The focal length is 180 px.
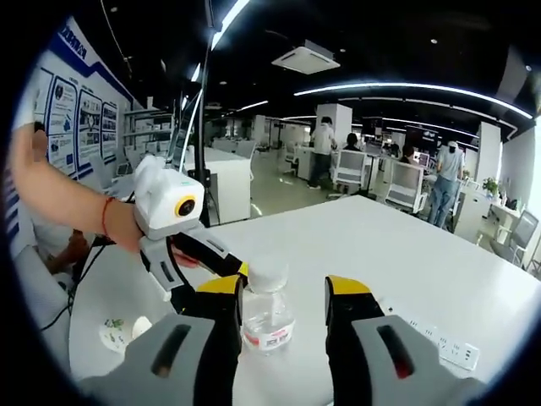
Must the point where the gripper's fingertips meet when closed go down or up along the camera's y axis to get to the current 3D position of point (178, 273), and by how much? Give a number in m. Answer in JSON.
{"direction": "down", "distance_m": 0.020}

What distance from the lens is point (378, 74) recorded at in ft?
8.802

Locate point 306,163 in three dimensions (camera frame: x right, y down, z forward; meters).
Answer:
(0.615, -0.772, 4.059)

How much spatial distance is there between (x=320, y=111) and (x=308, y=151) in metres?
2.089

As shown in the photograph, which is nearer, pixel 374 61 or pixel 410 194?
pixel 410 194

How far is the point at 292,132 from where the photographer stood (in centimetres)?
506.2

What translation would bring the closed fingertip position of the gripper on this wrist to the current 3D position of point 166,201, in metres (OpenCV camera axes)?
(-0.116, -0.051, 0.013)

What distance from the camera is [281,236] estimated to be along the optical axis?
495 mm

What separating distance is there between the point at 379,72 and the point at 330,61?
1.205m

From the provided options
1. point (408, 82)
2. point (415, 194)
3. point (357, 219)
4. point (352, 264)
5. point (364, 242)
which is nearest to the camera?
point (352, 264)

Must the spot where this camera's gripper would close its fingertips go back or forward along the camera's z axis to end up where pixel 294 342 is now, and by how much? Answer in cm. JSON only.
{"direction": "forward", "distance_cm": 7.2}

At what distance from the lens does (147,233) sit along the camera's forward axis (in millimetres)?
141

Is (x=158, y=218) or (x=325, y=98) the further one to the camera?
(x=325, y=98)

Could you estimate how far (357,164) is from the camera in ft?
8.117

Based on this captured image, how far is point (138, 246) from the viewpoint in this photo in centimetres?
15.2

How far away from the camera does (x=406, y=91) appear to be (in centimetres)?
319.5

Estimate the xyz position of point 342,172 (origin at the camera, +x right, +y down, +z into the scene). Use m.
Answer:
(0.963, -0.382, 2.604)

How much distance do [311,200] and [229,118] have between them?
363.7 cm

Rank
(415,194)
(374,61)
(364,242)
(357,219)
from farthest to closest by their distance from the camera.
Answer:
(374,61), (415,194), (357,219), (364,242)

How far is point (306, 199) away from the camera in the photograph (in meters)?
3.002

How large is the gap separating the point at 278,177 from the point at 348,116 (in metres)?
3.002

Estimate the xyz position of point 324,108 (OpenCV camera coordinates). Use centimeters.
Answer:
(137.4, -274.0, 494.7)

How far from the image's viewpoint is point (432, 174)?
7.205ft

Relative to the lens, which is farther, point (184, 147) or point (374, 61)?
point (374, 61)

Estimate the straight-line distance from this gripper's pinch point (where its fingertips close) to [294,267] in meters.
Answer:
0.263

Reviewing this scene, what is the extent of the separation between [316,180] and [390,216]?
9.745 feet

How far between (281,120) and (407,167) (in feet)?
14.022
